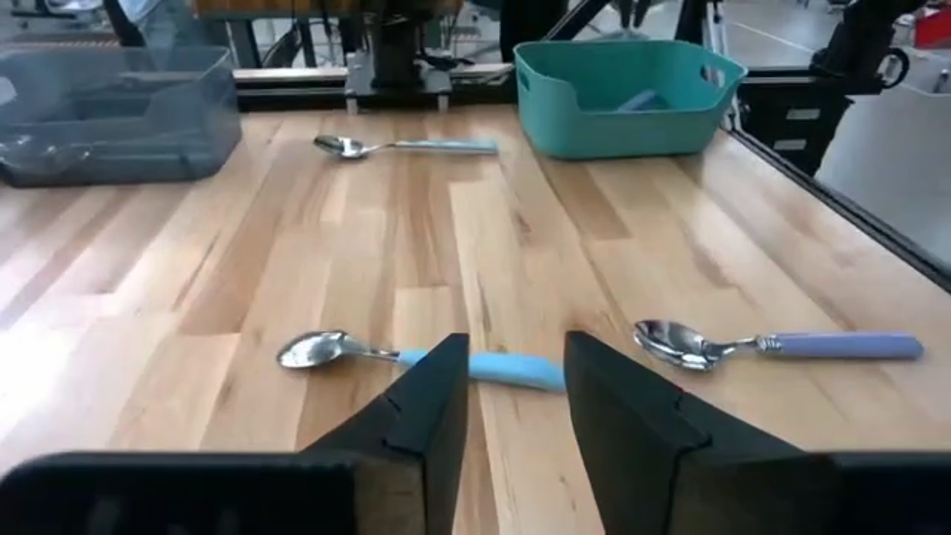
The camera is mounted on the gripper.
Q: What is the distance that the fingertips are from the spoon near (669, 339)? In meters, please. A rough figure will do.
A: Around 0.18 m, I'd say.
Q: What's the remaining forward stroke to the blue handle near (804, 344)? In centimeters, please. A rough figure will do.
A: Roughly 14 cm.
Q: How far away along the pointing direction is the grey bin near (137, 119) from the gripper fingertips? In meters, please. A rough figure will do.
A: That'd be 0.32 m.
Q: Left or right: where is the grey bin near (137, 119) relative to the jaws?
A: I'm going with left.
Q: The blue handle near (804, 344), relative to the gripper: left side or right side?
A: From what I can see, right.
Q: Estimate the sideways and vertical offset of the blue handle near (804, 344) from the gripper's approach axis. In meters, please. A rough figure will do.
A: Move the gripper 0.17 m right and 0.07 m down.
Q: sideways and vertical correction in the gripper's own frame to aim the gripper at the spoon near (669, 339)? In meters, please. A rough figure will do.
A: In the gripper frame, pointing the fingers straight at the spoon near (669, 339) calls for a shift of 0.09 m right and 0.07 m down.
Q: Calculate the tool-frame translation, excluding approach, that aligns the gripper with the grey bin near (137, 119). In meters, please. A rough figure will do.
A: The in-plane displacement from the gripper axis to the grey bin near (137, 119) amounts to 0.29 m left and 0.04 m up.
